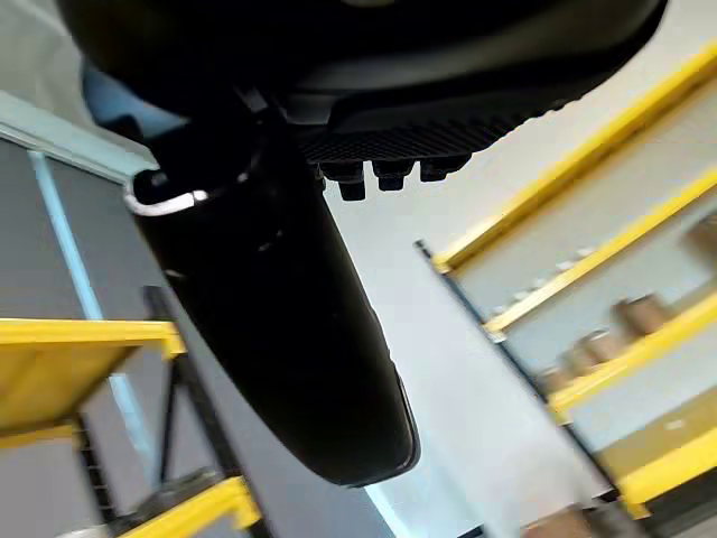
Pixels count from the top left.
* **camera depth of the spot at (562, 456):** 1.36 m
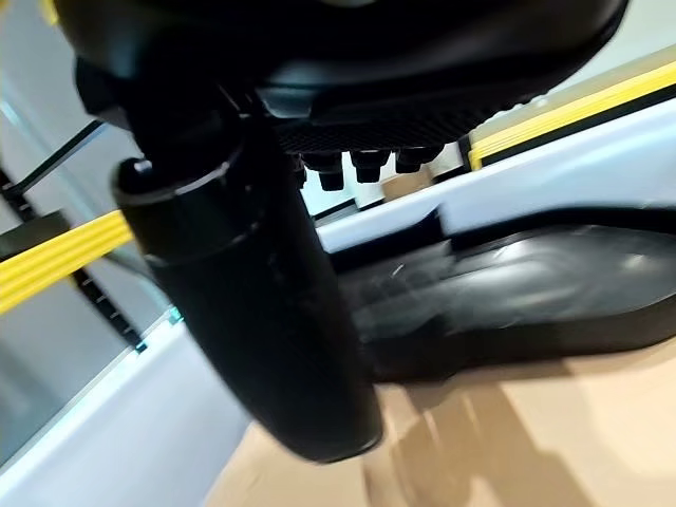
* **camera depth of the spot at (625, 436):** 0.13 m
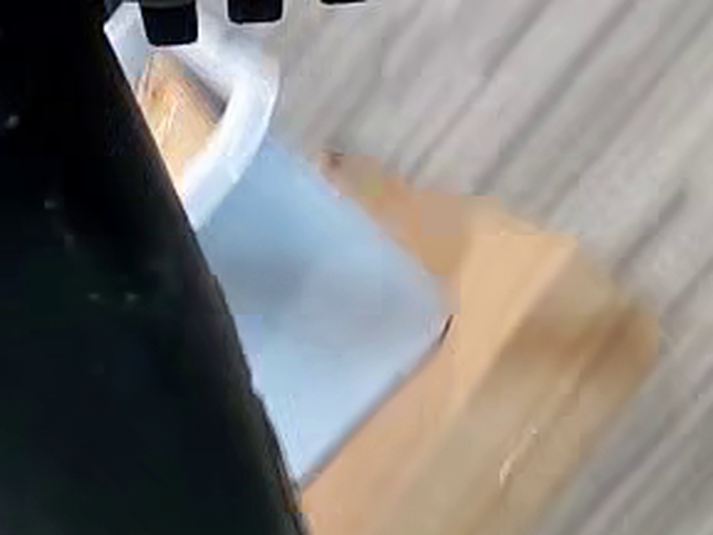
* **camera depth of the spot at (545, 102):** 0.94 m
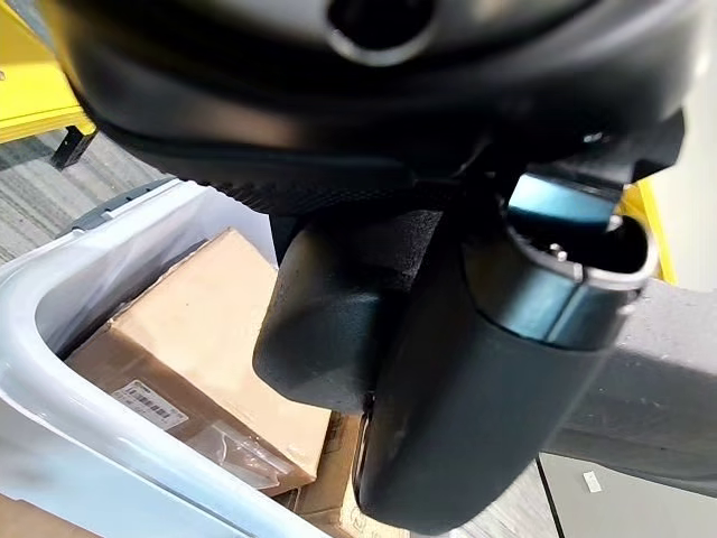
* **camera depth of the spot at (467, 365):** 0.06 m
